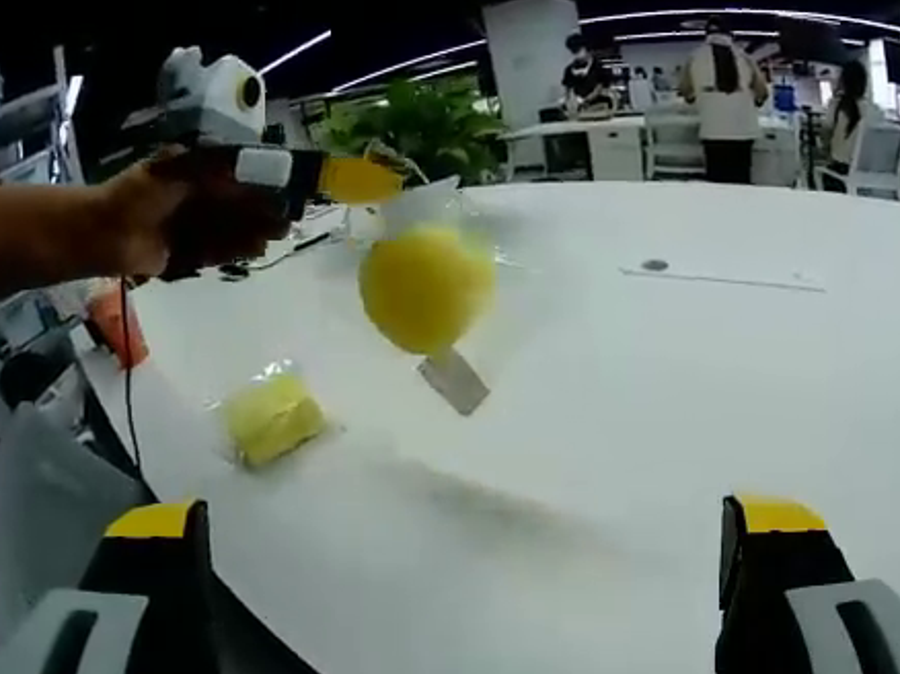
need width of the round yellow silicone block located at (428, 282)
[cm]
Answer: 7.2 centimeters
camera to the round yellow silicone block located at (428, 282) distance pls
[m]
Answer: Close to 0.234 meters.
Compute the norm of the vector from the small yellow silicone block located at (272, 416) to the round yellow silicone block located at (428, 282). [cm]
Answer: Somewhere around 23.1 centimeters.
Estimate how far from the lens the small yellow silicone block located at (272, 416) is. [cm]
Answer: Depth: 36.2 centimeters.
